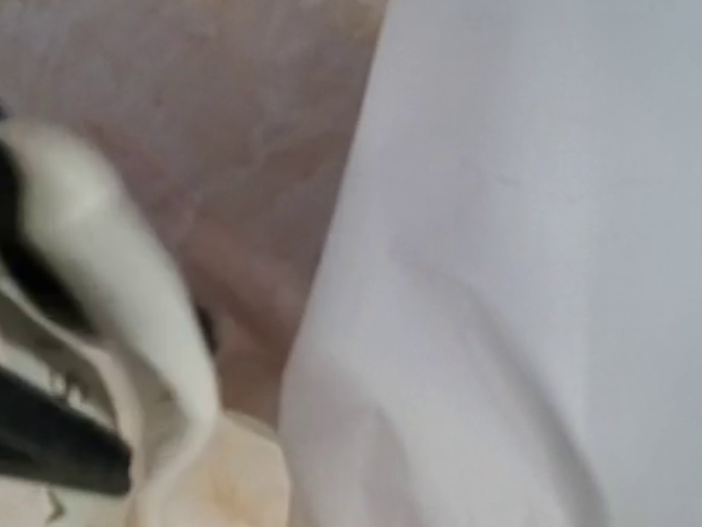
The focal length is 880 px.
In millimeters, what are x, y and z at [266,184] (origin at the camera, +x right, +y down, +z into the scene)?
(-24, -22, 250)

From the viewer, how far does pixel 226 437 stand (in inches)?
8.40

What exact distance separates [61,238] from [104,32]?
0.650 ft

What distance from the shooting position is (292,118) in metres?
0.26

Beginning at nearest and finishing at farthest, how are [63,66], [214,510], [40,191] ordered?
[40,191] < [214,510] < [63,66]

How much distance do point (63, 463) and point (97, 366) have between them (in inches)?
0.72

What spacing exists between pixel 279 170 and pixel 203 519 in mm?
99

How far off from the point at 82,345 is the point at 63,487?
25 mm

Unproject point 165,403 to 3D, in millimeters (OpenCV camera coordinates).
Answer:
(-31, 23, 143)

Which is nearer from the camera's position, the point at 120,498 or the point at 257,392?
the point at 120,498

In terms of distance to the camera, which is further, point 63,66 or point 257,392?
point 63,66

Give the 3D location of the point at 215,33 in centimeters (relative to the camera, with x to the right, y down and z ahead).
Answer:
(-4.4, -7.6, 28.4)

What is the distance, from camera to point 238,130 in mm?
262

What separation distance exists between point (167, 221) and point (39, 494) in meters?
0.09

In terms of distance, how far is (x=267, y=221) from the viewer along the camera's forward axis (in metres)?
0.24

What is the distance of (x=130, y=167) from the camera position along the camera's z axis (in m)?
0.28

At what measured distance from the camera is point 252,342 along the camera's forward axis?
23.0cm

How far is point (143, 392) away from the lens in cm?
14.3

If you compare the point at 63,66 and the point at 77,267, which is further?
the point at 63,66

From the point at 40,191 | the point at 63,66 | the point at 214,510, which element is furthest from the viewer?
the point at 63,66

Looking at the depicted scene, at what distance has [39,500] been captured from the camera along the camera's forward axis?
23.9 centimetres

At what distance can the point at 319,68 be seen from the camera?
0.26 m

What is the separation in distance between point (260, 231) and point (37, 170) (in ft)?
0.39
